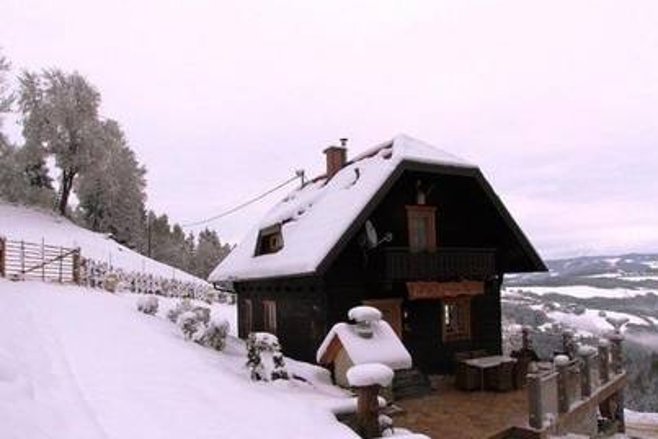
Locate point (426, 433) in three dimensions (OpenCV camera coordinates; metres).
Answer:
(1.90, 4.20, 8.72)

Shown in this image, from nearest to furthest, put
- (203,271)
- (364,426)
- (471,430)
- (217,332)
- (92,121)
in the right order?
1. (364,426)
2. (471,430)
3. (217,332)
4. (92,121)
5. (203,271)

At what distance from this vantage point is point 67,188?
132ft

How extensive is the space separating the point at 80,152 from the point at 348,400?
39.8 m

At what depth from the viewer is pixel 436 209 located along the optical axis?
1452cm

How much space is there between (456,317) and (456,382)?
99.0 inches

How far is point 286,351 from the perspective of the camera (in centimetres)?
1375

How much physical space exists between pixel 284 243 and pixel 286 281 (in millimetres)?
1183

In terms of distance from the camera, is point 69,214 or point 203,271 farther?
point 203,271

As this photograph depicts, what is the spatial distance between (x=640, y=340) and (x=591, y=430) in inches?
2886

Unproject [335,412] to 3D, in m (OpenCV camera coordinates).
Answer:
(0.10, 3.28, 7.49)

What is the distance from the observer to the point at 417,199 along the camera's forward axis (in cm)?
1398

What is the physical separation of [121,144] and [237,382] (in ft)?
132

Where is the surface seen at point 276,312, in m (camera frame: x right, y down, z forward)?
(-1.73, 3.08, 14.57)

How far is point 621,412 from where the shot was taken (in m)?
14.8

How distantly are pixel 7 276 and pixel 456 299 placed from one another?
1768 centimetres

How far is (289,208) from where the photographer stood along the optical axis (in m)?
16.1

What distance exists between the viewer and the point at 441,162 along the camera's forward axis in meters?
13.3

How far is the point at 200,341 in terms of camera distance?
11390 mm

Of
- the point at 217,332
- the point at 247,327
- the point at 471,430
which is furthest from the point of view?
the point at 247,327

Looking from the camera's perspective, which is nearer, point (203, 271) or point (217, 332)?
point (217, 332)

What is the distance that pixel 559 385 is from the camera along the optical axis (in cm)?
1002

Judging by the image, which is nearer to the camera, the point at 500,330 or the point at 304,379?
the point at 304,379
